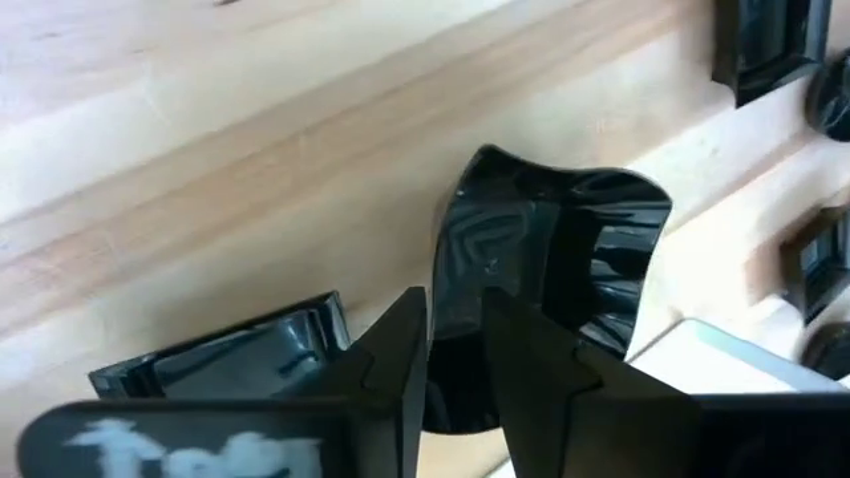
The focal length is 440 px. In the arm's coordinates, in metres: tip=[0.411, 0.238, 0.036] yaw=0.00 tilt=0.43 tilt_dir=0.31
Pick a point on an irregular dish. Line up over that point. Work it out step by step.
Irregular dish: pixel (558, 252)
Spot straight below the gripper: (405, 265)
Gap right in the picture ≈ 0.046 m
Gap up in the picture ≈ 0.005 m
Picture right, in the arm's axes = (cos(yaw), sin(yaw)) = (cos(0.00), sin(0.00)) = (1.000, 0.000)
Picture up, in the arm's axes = (-sin(yaw), cos(yaw)) = (0.000, 1.000)
Move = gap right × picture right + gap up × picture up = 0.046 × (1.000, 0.000) + 0.005 × (0.000, 1.000) = (0.046, 0.005) m
Goal = tip + move = (0.411, 0.238) + (0.046, 0.005) = (0.457, 0.243) m
Length of the move = √(0.046² + 0.005²) = 0.046 m
Lined up already (within 0.02 m)? 0.046 ≥ 0.02, so no
